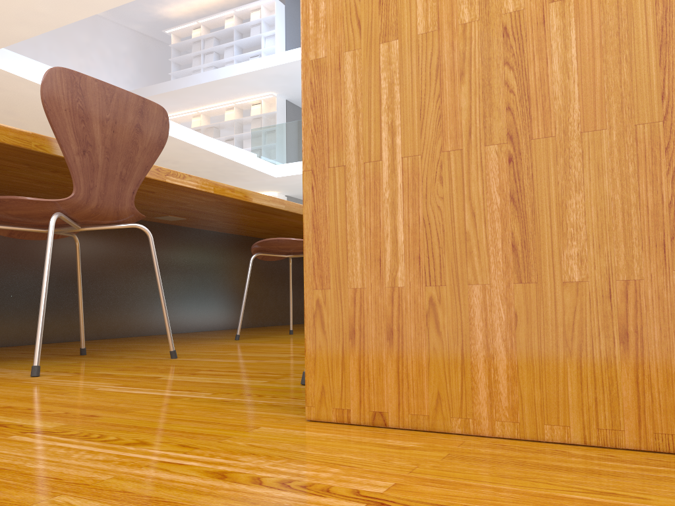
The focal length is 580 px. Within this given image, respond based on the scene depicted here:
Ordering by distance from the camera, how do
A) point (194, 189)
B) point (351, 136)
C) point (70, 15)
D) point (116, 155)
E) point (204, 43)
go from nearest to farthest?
1. point (351, 136)
2. point (116, 155)
3. point (194, 189)
4. point (70, 15)
5. point (204, 43)

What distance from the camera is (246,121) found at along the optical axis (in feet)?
40.3

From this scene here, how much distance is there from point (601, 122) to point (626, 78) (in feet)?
0.15

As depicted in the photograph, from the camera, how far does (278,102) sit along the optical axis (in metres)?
11.8

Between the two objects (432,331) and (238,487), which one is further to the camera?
(432,331)

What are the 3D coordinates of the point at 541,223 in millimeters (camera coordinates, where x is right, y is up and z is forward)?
(210, 31, 603)

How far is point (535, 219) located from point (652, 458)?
0.25 m

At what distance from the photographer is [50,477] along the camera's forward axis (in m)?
0.50

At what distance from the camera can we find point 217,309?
10.7ft

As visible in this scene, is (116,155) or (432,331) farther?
(116,155)

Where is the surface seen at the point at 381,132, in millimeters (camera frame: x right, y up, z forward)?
(53, 143, 694)

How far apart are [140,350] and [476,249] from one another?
5.07 feet

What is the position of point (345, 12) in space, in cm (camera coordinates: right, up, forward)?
(1, 30, 73)

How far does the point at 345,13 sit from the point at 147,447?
0.55 m

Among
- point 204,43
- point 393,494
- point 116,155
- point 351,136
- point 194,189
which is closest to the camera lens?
point 393,494

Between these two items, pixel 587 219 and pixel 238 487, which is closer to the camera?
pixel 238 487

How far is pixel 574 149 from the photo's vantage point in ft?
1.94

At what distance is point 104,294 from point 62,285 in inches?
8.5

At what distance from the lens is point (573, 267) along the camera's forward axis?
1.92 ft

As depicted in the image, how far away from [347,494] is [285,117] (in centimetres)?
1199

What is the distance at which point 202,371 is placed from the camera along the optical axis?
4.19ft

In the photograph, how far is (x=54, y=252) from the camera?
2390 millimetres

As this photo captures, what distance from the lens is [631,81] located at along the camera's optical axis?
572mm
